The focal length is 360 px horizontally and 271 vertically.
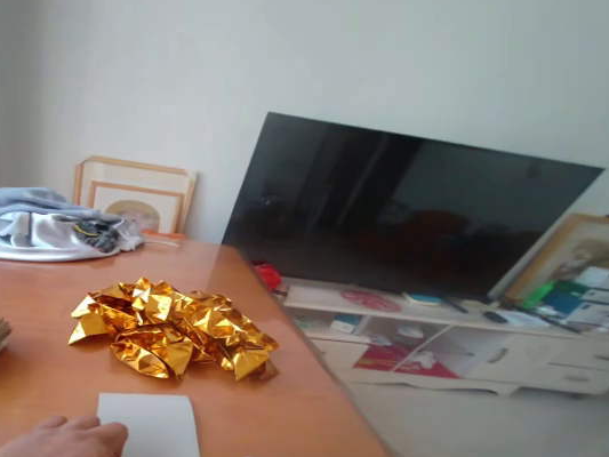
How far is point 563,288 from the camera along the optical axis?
227.5 centimetres

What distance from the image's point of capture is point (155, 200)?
5.006ft

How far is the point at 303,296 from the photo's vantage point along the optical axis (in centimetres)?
157.4

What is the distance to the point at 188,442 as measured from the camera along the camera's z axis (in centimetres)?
29.3

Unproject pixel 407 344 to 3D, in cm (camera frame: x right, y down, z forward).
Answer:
(52.3, 78.9, 206.5)

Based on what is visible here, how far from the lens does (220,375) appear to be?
44.4cm

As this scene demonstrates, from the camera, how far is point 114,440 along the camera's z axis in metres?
0.210

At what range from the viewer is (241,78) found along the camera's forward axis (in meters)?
1.461

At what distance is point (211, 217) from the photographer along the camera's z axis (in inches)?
60.37

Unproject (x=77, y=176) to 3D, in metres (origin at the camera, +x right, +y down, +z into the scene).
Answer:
(-0.895, -0.320, 1.414)

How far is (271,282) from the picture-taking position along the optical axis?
146.2 cm
